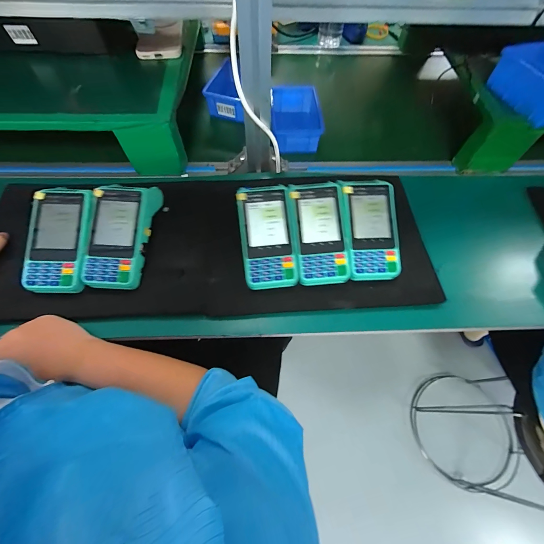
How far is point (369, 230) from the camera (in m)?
0.390
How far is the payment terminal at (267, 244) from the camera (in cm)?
40.1
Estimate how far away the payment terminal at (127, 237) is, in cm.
40.5
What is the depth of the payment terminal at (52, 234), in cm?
39.5
